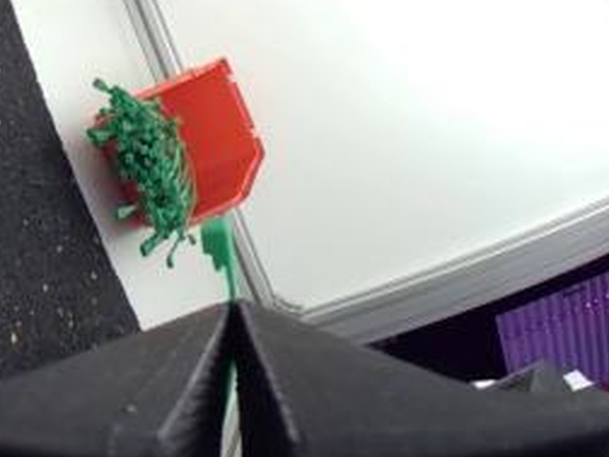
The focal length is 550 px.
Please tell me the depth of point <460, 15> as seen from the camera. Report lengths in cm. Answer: Approximately 75.9 cm.
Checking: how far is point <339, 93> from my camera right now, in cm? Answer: Approximately 80.5 cm.
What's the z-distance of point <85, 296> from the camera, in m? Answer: Approximately 0.419 m.
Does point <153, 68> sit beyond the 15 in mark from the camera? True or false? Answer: True.
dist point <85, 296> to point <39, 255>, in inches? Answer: Approximately 2.4 in.
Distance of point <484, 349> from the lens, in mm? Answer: Approximately 2034 mm.
